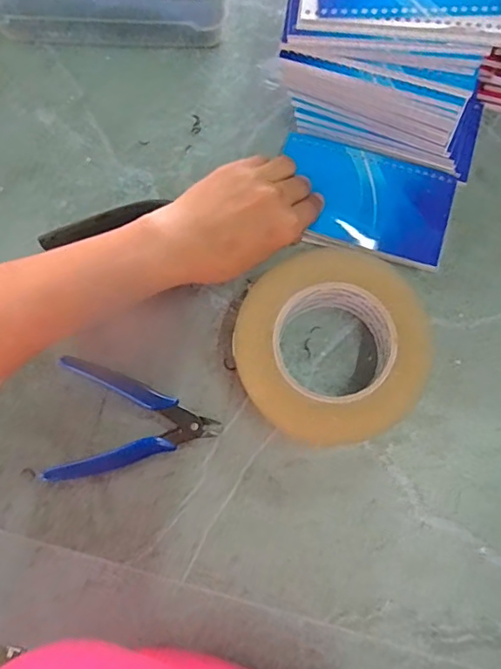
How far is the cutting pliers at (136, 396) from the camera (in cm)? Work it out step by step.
Edge pixels: (39, 477), (219, 423)
True size across the line of sight ≈ 13.5 cm
Size in the image = √((219 - 39)² + (477 - 423)²) = 188 px
Focal length ≈ 520 px
Depth = focal length · true size / size in the image = 520 · 13.5 / 188 = 37.3 cm
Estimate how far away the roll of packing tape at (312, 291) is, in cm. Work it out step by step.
Edge pixels: (231, 346), (432, 346)
True size across the line of sight ≈ 14.1 cm
Size in the image = 432 - 231 = 201 px
Depth = focal length · true size / size in the image = 520 · 14.1 / 201 = 36.5 cm
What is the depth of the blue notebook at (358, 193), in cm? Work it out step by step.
Edge pixels: (282, 151), (454, 196)
True size across the line of sight ≈ 14.0 cm
Size in the image = √((454 - 282)² + (196 - 151)²) = 178 px
Depth = focal length · true size / size in the image = 520 · 14.0 / 178 = 40.9 cm
